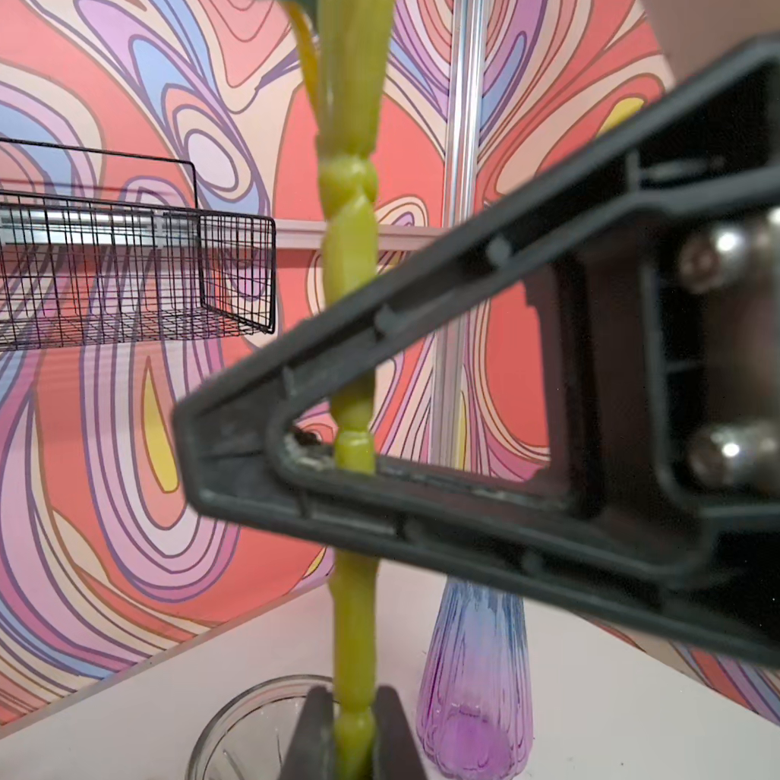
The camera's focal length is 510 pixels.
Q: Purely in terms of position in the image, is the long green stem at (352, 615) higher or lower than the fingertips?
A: higher
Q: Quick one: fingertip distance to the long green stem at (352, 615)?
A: 2.8 centimeters
